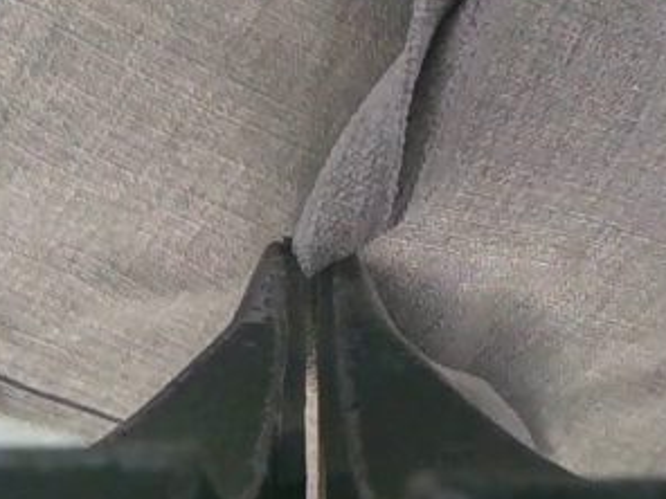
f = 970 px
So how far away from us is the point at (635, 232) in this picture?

19.3 cm

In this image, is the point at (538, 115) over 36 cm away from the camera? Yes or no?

no

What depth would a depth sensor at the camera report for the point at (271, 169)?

18.7 cm

